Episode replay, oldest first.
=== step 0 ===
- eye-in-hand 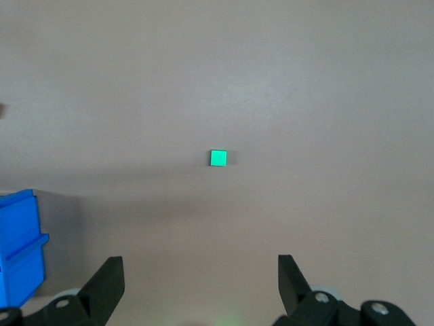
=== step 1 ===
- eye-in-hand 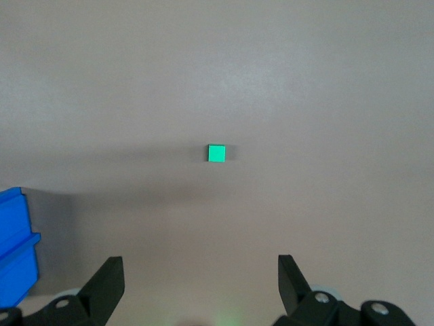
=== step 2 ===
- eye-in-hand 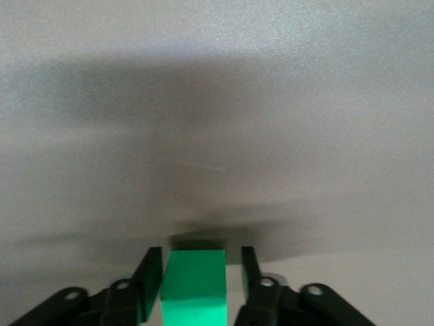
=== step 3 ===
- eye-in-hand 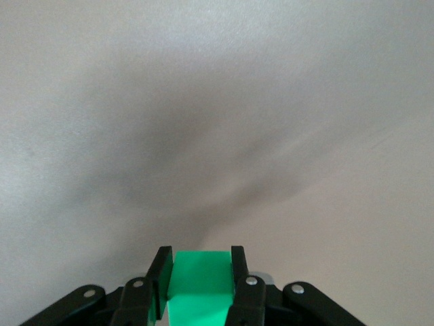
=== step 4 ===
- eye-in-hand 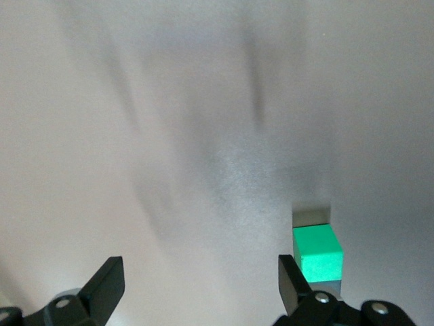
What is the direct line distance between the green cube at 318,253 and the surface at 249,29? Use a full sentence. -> The actual distance between the green cube at 318,253 and the surface at 249,29 is close to 17.5 cm.
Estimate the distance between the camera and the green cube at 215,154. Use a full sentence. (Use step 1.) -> Along the camera's viewing axis, the green cube at 215,154 is 57.0 cm out.
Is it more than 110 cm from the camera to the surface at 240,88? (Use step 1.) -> No
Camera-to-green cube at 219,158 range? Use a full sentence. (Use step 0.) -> The green cube at 219,158 lies at roughly 60.7 cm from the camera.
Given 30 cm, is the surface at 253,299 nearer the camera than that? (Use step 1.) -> No
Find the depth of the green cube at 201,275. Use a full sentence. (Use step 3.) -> Measured from the camera, the green cube at 201,275 is 14.7 cm away.
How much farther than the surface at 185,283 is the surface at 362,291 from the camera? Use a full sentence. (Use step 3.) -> From the camera, the surface at 362,291 is more distant than the surface at 185,283 by 14.8 cm.
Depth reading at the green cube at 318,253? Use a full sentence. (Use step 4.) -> The green cube at 318,253 has a depth from the camera of 21.0 cm.
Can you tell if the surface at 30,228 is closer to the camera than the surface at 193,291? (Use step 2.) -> No
